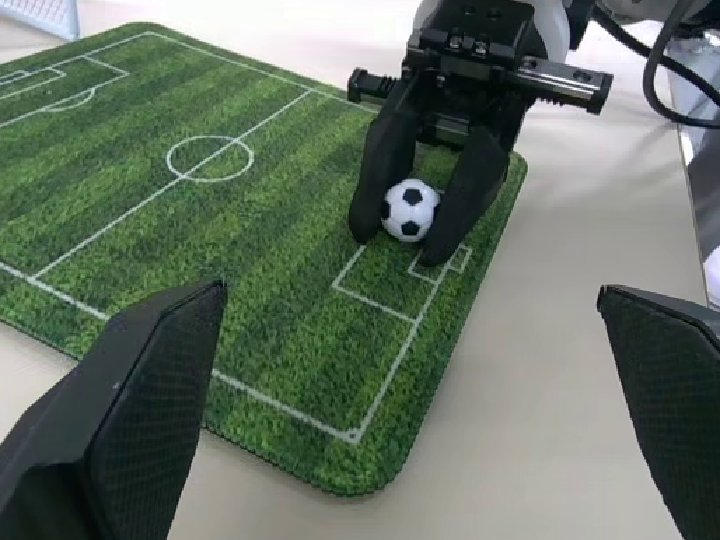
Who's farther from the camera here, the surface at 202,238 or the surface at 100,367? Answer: surface at 202,238
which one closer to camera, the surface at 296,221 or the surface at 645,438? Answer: surface at 645,438
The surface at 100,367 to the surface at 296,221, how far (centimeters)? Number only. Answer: 13.8
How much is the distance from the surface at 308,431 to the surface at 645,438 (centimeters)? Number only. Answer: 7.9
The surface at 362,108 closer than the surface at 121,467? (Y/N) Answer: N.
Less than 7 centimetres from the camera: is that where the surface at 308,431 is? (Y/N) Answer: N.
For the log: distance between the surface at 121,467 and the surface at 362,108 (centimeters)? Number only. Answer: 24.4
